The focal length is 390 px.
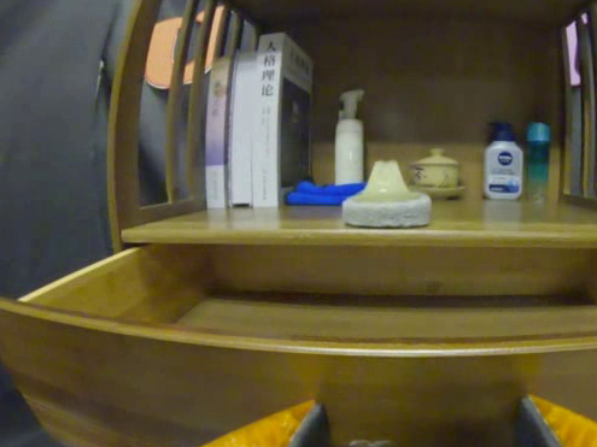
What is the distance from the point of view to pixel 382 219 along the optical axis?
0.953ft

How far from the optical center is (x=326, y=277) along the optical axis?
452mm

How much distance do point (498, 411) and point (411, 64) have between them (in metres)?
0.611

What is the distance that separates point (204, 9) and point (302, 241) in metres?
0.430

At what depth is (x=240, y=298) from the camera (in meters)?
0.466

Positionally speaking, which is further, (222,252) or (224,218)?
(222,252)

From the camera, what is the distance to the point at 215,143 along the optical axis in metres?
0.511

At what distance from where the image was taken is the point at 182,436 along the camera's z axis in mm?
160

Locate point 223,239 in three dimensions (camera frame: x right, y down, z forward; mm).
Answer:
(-64, 14, 324)

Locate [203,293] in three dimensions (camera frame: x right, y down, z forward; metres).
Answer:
(-0.123, 0.094, 0.468)

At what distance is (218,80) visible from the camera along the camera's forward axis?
49.5 cm

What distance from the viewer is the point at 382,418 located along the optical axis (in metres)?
0.128

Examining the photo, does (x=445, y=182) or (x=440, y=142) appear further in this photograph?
(x=440, y=142)

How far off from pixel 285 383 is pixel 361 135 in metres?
0.514

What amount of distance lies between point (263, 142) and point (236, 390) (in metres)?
0.400

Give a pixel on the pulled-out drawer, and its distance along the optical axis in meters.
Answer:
(404, 381), 0.123 meters

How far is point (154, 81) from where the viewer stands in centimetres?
114.5

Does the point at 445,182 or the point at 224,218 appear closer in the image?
the point at 224,218
